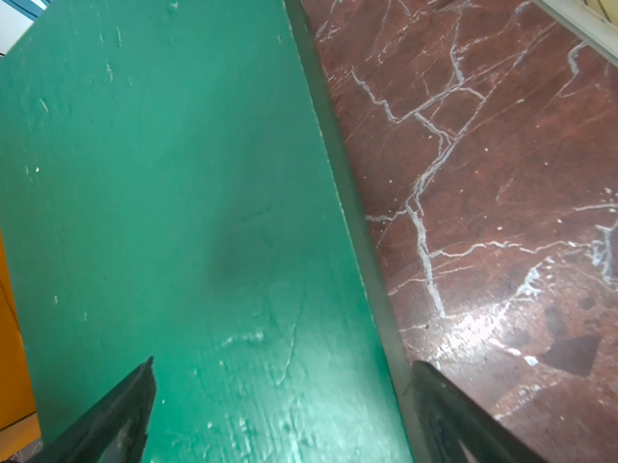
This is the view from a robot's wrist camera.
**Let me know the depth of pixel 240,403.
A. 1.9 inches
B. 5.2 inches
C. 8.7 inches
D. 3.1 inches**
B

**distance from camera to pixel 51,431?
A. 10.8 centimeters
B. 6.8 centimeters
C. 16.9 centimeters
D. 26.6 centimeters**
C

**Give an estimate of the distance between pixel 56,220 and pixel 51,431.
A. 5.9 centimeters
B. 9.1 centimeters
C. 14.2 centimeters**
C

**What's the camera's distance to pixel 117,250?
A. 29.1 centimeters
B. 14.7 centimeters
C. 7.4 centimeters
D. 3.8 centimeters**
B

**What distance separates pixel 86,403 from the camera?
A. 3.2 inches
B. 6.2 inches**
B

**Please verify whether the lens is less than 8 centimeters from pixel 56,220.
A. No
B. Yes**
A

